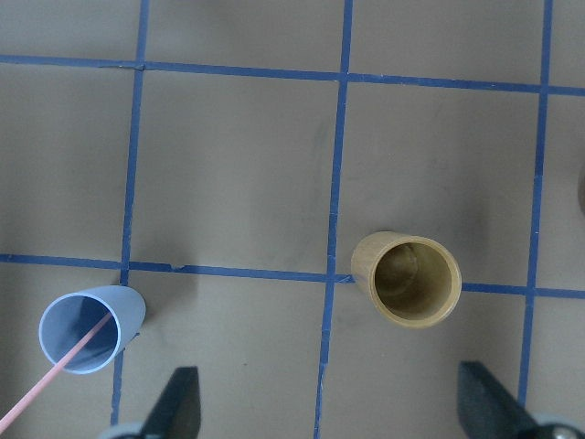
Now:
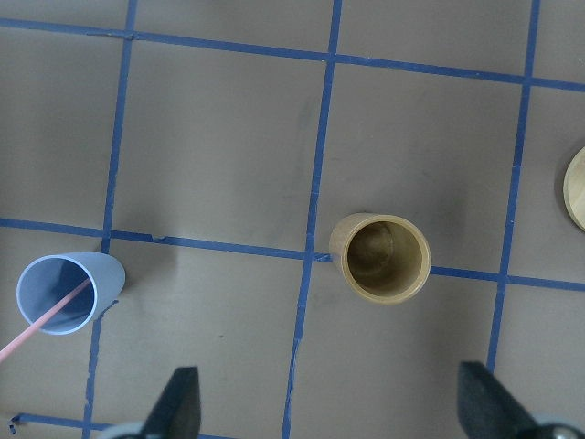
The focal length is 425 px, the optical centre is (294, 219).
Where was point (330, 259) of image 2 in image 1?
[352, 280]
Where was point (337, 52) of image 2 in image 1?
[350, 71]
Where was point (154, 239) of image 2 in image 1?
[173, 268]
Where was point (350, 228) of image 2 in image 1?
[375, 251]
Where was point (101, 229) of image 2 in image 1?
[119, 261]
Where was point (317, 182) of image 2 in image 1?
[335, 203]
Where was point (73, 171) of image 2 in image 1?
[89, 204]
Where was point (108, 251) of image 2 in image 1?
[127, 283]
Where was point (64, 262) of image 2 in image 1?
[85, 299]
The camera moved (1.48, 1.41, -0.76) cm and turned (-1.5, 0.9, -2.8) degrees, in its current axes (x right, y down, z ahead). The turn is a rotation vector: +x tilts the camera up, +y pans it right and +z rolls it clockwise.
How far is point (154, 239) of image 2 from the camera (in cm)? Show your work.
Same point in image 1: (173, 268)
Lens distortion: small
With the camera's turn undone = (173, 268) rotated by (1.5, -0.9, 2.8) degrees = (164, 251)
Shift in y = 251 - 239 = 12 px
Pixels from centre = 251 - 219 = 32 px
Depth = (focal length * move down - pixels from centre * move ahead) / shift = (425 * 1.41 - 32 * (-0.76)) / 12 = (599.25 - (-24.32)) / 12 = 623.57 / 12 = 52.0 cm
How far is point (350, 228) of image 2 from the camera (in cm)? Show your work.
Same point in image 1: (375, 251)
Lens distortion: small
With the camera's turn undone = (375, 251) rotated by (1.5, -0.9, 2.8) degrees = (367, 243)
Shift in x = 367 - 350 = 17 px
Pixels from centre = 367 - 294 = 73 px
Depth = (focal length * move right - pixels from centre * move ahead) / shift = (425 * 1.48 - 73 * (-0.76)) / 17 = (629 - (-55.48)) / 17 = 684.48 / 17 = 40.3 cm
